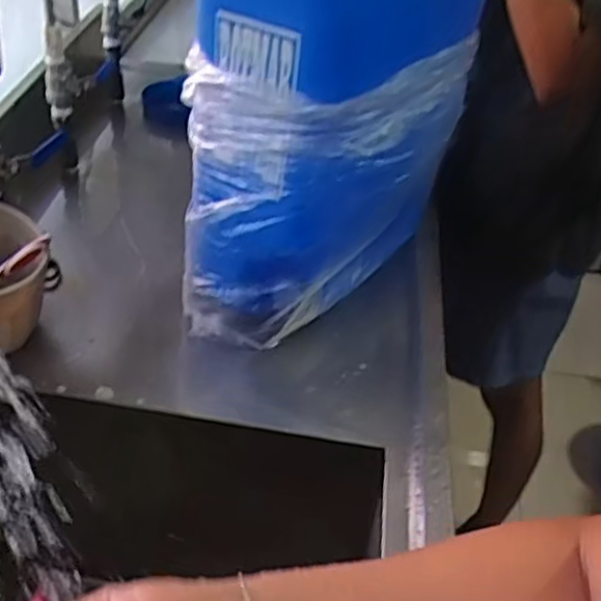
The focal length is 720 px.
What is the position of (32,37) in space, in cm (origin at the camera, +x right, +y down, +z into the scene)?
(-40.2, -38.7, 108.4)

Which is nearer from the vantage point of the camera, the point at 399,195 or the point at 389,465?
the point at 389,465

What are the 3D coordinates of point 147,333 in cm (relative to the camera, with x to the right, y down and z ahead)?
(-17.8, 3.9, 81.9)

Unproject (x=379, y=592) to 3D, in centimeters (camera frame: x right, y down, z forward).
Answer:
(4.5, 16.9, 40.7)

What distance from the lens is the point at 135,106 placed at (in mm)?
1236

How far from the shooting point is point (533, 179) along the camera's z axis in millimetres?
1119

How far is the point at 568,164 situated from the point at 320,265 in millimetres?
521

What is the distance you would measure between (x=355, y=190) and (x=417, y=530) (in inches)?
12.60

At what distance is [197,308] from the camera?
80.1 cm

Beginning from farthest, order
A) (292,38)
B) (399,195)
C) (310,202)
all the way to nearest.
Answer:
1. (399,195)
2. (310,202)
3. (292,38)

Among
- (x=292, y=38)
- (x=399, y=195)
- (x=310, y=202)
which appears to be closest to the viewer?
(x=292, y=38)

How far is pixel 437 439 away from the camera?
2.320 ft

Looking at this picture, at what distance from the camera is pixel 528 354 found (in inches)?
48.88

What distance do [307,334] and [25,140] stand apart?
531 mm

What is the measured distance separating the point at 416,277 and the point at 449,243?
0.298m

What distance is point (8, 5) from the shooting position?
1.054 m

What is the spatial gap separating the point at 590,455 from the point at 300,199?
49.32 inches

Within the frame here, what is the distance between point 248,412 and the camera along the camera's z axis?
0.703 m

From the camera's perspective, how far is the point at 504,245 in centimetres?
124.6

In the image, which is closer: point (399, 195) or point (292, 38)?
point (292, 38)

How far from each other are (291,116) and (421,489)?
0.351 meters

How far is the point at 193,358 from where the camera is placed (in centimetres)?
78.1

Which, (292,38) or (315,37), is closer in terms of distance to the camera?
(292,38)
